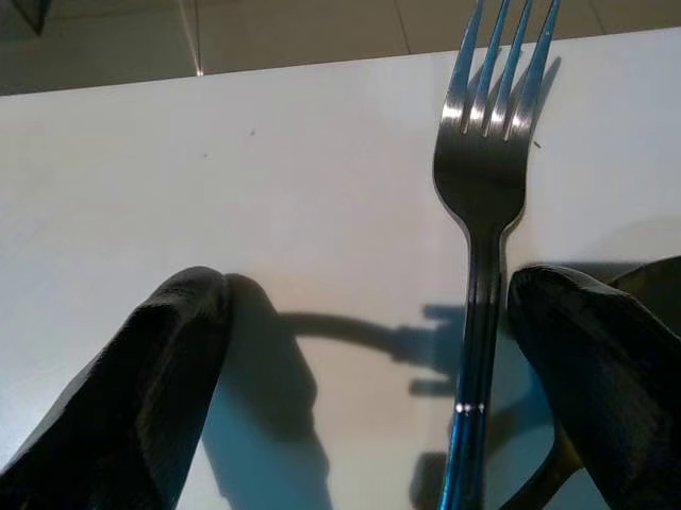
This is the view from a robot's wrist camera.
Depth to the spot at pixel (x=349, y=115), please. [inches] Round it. 5 in
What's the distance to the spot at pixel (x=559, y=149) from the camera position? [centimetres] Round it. 12 cm
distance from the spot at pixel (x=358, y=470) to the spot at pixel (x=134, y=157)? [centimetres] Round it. 10 cm
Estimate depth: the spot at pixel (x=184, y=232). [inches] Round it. 4 in
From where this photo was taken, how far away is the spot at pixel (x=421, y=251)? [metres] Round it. 0.11 m
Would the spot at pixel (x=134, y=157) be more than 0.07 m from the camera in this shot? yes
